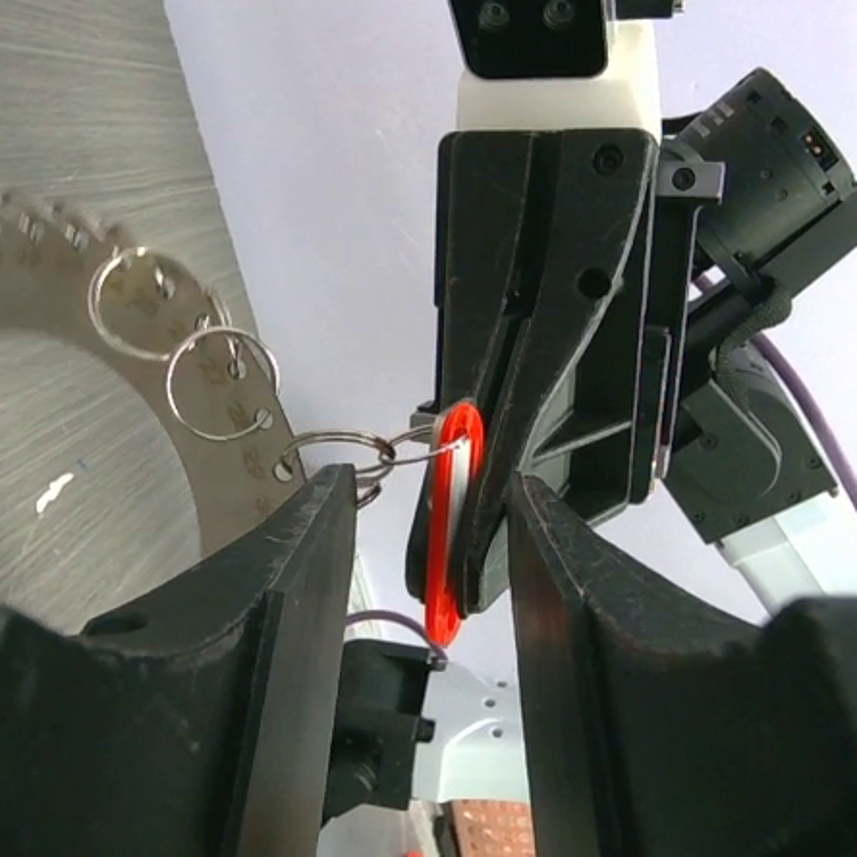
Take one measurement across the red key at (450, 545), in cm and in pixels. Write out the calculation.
True size ≈ 4.8 cm
Endpoints: (442, 647), (463, 401)
Size in the image = √((463 - 442)² + (647 - 401)²) = 247 px
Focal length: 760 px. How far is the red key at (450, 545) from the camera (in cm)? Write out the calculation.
Depth = focal length × true size / size in the image = 760 × 4.8 / 247 = 14.8 cm
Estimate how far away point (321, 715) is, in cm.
10.5
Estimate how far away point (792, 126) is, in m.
0.242
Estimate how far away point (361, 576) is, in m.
0.778
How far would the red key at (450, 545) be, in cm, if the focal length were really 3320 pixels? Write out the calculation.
Depth = focal length × true size / size in the image = 3320 × 4.8 / 247 = 64.5 cm
